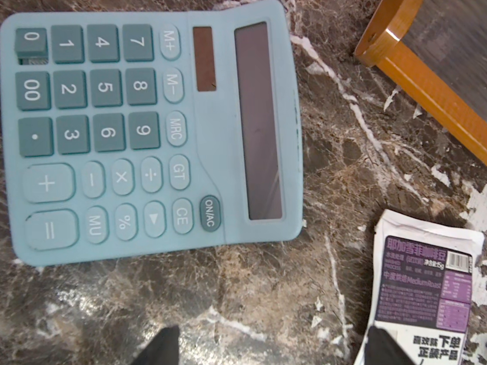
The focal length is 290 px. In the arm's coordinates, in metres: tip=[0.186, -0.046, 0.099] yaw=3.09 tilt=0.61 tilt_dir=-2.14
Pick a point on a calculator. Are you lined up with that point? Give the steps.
Calculator: at (145, 130)
Going straight down, the gripper lands at: (224, 274)
Gap right in the image ≈ -0.045 m
Gap up in the image ≈ 0.077 m
Image right, in the arm's axes = (cos(yaw), sin(yaw)) = (cos(3.09), sin(3.09)) = (-0.999, 0.052)
Image up, in the arm's axes = (-sin(yaw), cos(yaw)) = (-0.052, -0.999)
Move = gap right · image right + gap up · image up = -0.045 · (-0.999, 0.052) + 0.077 · (-0.052, -0.999) = (0.041, -0.079) m
Target = tip + move = (0.186, -0.046) + (0.041, -0.079) = (0.227, -0.125) m
Length of the move = √(0.041² + (-0.079)²) = 0.089 m
Lined up (within 0.02 m)? 0.089 ≥ 0.02, so no
